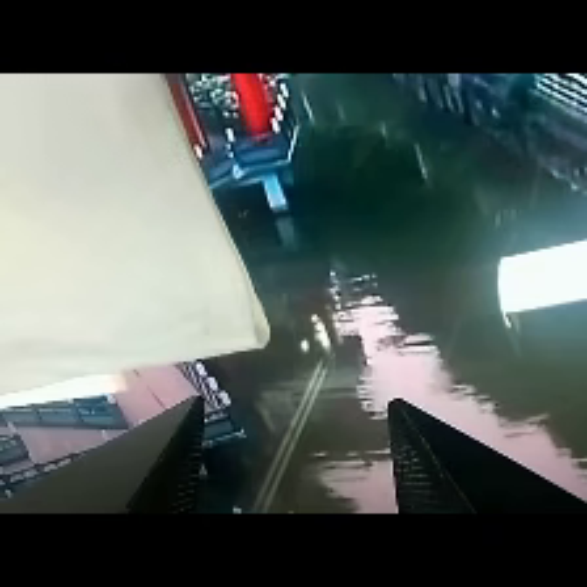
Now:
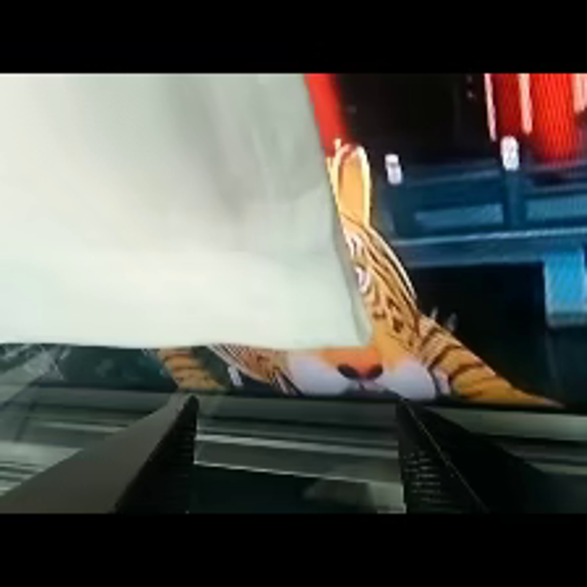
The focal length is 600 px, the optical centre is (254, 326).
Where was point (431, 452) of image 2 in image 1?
on the gripper
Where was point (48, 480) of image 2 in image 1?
on the gripper
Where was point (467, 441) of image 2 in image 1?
on the gripper
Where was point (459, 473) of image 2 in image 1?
on the gripper
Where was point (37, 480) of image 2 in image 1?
on the gripper
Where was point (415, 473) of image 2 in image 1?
on the gripper
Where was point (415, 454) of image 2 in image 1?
on the gripper
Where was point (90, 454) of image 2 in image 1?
on the gripper
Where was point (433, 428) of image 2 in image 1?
on the gripper
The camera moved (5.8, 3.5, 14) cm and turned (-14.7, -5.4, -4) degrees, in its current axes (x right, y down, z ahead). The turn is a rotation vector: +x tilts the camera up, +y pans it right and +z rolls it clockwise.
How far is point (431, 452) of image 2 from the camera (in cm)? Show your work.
Match in image 1: it moves with the camera, so can't triangulate
Estimated depth ≈ 13.8 cm
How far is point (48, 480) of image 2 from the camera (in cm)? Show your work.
Match in image 1: it moves with the camera, so can't triangulate
Estimated depth ≈ 10.9 cm
